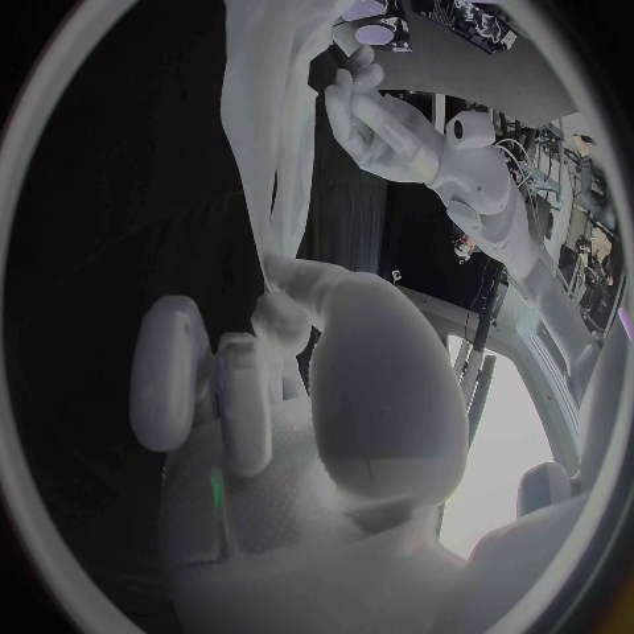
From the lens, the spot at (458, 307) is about 2.33 m away.
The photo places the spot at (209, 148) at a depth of 0.36 m.
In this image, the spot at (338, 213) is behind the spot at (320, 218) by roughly 0.18 m.
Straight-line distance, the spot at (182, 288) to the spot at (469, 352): 0.90 m.
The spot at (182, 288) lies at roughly 0.41 m from the camera.
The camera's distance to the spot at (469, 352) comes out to 0.46 m.
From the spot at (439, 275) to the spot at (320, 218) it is 2.42 m.
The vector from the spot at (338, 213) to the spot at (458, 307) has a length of 2.55 m.
